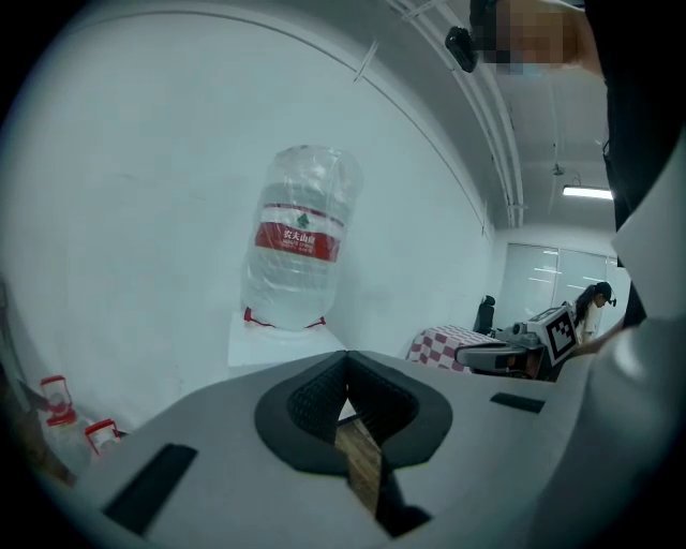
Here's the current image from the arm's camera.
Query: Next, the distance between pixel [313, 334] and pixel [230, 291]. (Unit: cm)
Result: about 29 cm
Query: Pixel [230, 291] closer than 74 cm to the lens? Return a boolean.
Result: true
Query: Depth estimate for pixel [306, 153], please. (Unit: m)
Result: about 0.30 m
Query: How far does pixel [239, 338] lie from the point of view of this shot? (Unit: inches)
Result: about 12 in
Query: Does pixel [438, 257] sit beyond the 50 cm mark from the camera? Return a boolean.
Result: true
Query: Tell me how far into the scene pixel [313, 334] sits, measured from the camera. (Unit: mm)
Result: about 414 mm
